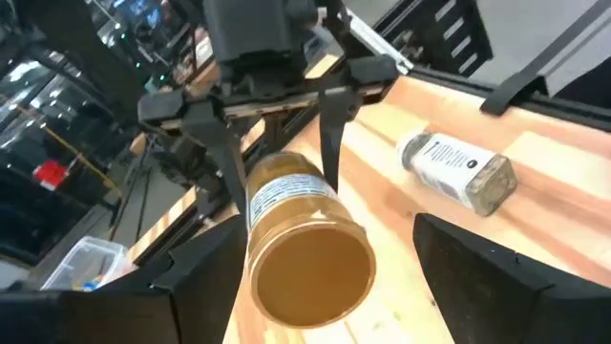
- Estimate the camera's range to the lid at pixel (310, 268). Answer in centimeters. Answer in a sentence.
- The estimated depth of the lid at pixel (310, 268) from the camera is 13 cm.
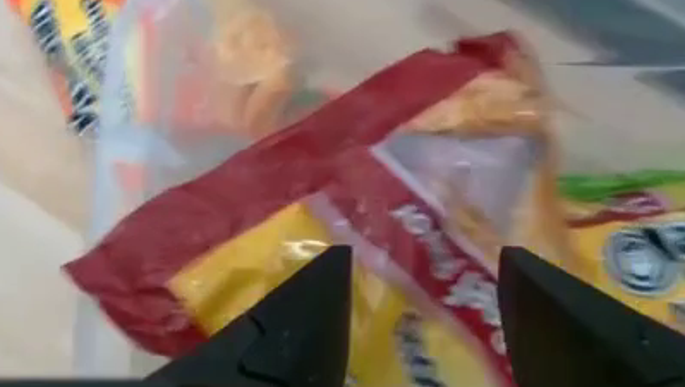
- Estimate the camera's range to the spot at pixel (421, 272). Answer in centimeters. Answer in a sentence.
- The estimated depth of the spot at pixel (421, 272) from the camera is 12 cm.
